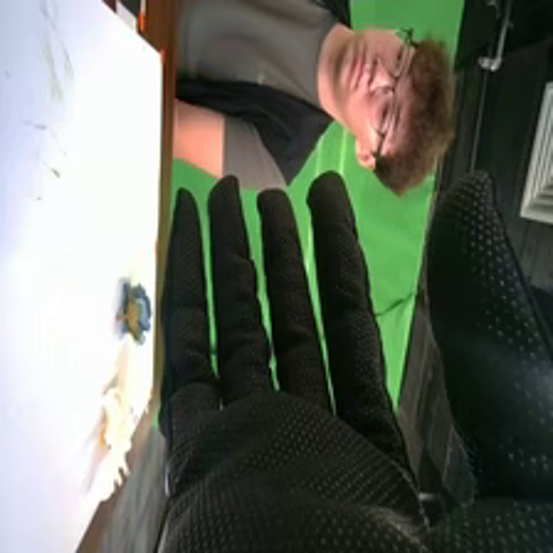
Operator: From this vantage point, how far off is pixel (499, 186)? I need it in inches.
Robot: 83.7 in.
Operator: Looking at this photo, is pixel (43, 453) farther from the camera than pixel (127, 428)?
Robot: No.
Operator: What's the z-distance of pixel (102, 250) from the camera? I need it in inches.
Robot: 11.0 in.
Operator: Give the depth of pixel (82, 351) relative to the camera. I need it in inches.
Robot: 10.2 in.
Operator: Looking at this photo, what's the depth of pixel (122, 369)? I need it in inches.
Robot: 13.3 in.
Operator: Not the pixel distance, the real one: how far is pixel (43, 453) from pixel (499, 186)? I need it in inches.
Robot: 107.1 in.
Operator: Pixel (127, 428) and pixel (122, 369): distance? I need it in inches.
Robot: 2.0 in.
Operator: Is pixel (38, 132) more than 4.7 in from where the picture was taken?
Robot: Yes.
